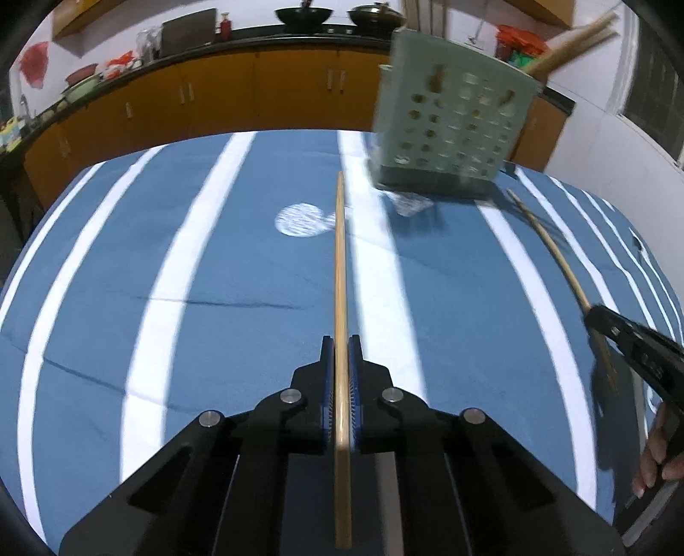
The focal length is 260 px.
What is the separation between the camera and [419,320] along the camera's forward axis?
148mm

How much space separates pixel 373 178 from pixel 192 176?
7.08 inches

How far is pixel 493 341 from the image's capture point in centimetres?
14.2

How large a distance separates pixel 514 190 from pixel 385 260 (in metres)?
0.243

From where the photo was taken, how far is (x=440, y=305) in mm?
156

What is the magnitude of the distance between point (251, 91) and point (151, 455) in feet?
4.654

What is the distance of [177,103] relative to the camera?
961 mm

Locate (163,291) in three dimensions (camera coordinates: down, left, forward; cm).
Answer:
(0.9, 11.4, 14.2)

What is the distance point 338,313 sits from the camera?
13.3cm

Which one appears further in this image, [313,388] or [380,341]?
[380,341]

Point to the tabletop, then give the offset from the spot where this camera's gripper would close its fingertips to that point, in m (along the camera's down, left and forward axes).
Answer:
(213,299), offset (-0.022, 0.075, 0.013)

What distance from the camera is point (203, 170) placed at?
8.98 inches

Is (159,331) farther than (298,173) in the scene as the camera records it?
No

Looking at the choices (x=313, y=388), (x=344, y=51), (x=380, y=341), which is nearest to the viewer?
(x=313, y=388)

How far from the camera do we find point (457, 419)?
0.215 ft

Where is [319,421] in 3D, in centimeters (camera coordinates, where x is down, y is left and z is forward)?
(4.1, 0.6, 6.8)

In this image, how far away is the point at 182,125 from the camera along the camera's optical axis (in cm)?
107.3

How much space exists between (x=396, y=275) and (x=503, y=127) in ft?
0.562

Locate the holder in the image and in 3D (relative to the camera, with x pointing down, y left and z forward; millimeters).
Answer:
(452, 128), at (-124, -93, 179)

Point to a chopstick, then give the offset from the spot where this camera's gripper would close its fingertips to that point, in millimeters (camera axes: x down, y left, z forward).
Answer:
(339,265), offset (-42, 1, 23)
